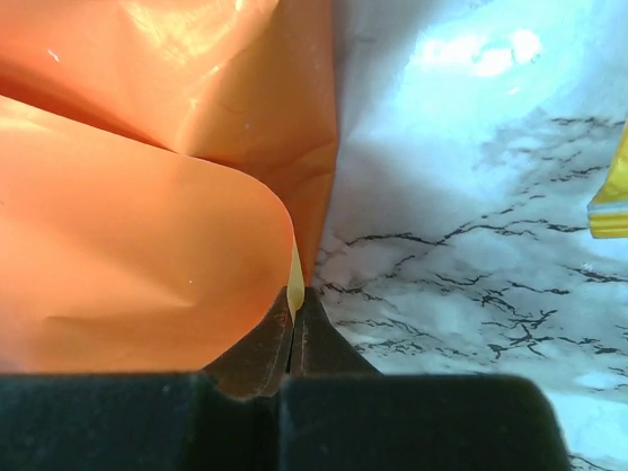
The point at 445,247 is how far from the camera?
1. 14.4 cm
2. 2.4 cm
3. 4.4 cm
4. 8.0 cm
1. 14.4 cm
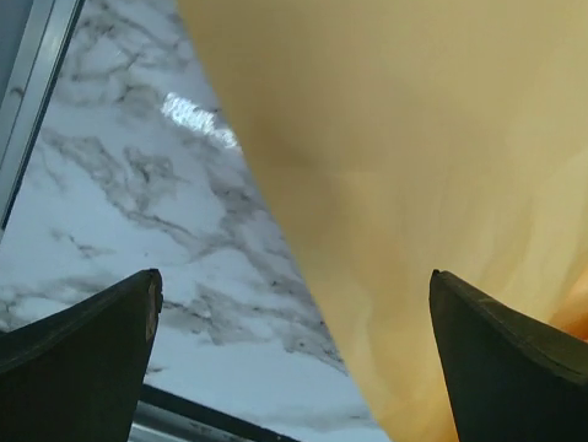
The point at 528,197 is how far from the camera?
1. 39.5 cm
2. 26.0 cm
2. 26.0 cm
